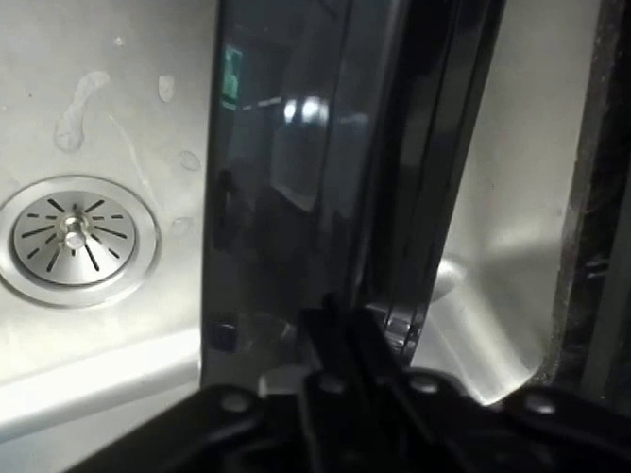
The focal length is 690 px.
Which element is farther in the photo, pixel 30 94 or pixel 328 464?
pixel 30 94

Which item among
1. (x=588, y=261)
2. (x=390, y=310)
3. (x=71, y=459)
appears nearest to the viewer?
(x=390, y=310)

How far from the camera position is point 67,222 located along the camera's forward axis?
1.443 ft

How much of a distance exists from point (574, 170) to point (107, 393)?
15.48 inches

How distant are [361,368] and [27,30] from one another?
29.8 cm

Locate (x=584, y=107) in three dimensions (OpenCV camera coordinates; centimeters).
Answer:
(11.4, -5.5, 32.2)

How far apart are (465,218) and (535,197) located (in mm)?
94

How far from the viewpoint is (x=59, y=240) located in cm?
44.7

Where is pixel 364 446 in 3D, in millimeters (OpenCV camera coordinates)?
(7, 31, 101)

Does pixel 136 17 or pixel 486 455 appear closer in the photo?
pixel 486 455

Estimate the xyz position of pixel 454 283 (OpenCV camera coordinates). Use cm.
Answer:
(10.3, 3.6, 54.3)

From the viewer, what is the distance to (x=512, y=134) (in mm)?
403

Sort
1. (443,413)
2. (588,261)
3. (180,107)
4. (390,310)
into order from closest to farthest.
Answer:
1. (443,413)
2. (390,310)
3. (588,261)
4. (180,107)

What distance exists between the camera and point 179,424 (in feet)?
0.360

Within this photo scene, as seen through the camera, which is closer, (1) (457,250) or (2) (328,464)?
(2) (328,464)

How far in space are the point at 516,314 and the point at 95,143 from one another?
0.949 ft

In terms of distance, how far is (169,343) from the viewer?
54.6cm

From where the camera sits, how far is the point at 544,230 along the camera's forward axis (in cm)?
41.3

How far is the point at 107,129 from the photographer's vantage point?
0.406 m

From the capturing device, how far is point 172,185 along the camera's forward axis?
1.469 ft

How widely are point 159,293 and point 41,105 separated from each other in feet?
0.577

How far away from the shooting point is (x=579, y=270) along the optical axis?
36.3 cm
